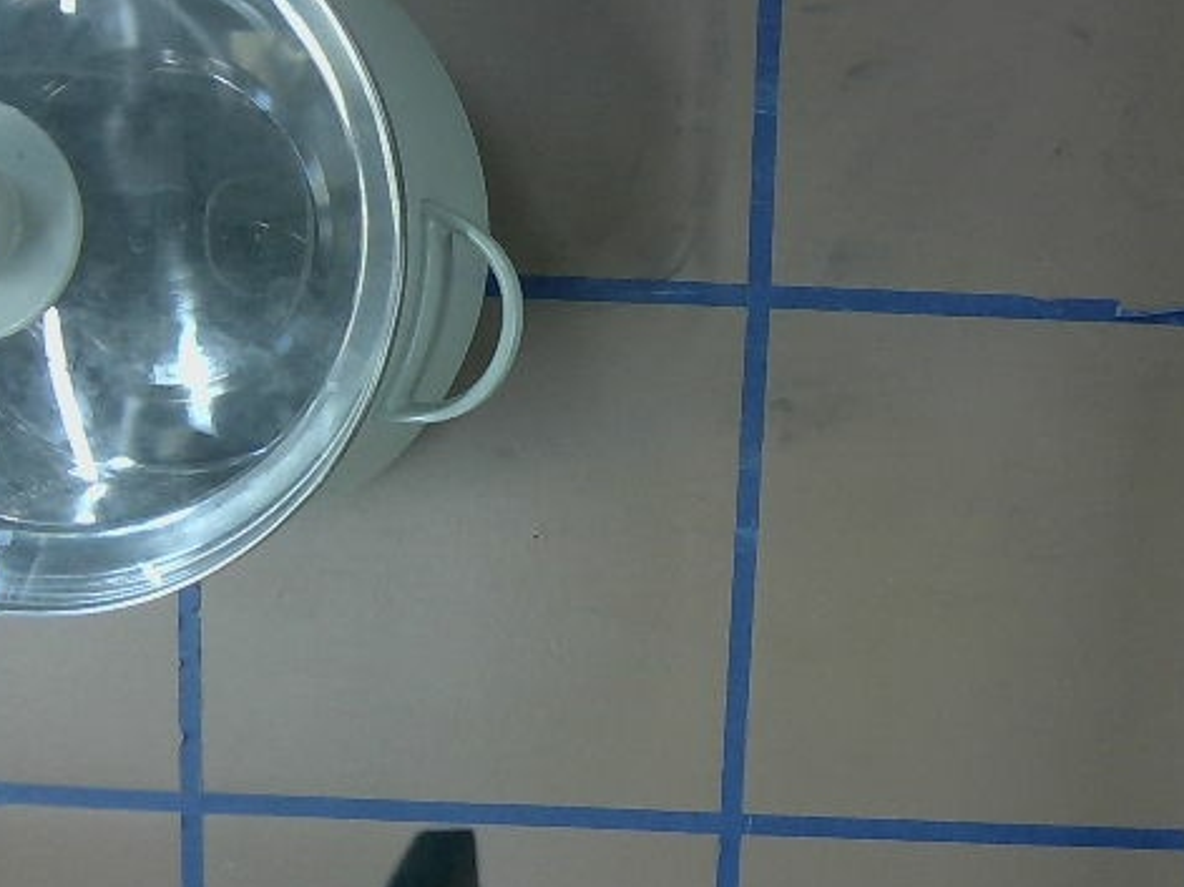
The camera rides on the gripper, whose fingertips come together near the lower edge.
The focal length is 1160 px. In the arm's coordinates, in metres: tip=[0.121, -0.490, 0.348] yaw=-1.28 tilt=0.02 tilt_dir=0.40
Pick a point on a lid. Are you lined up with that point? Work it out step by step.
Lid: pixel (164, 214)
Spot straight below the gripper: (769, 490)
Offset right in the image ~ -0.202 m
Offset up in the image ~ 0.111 m
Image right, in the arm's axes = (cos(yaw), sin(yaw)) = (cos(-1.28), sin(-1.28)) = (0.287, -0.958)
Image up, in the arm's axes = (-sin(yaw), cos(yaw)) = (0.958, 0.287)
Move = offset right * image right + offset up * image up = -0.202 * (0.287, -0.958) + 0.111 * (0.958, 0.287) = (0.048, 0.225) m
Goal = tip + move = (0.121, -0.490) + (0.048, 0.225) = (0.169, -0.265) m
Length of the move = sqrt(0.048**2 + 0.225**2) = 0.230 m
Lined up (within 0.02 m)? 0.230 >= 0.02, so no
